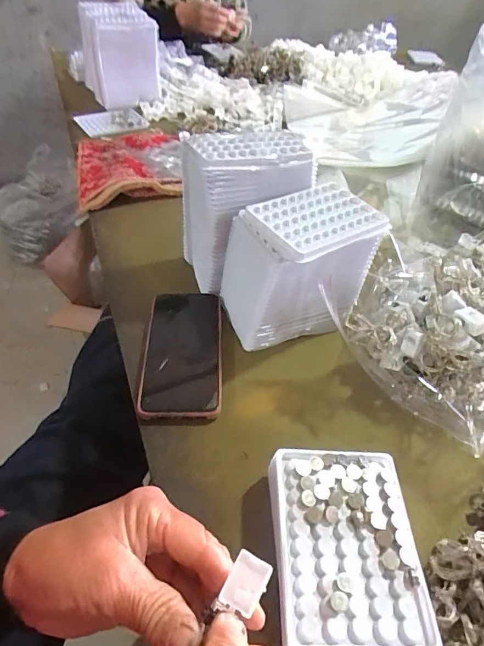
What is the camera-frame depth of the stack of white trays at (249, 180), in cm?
49.2
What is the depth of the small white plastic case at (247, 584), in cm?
22.9
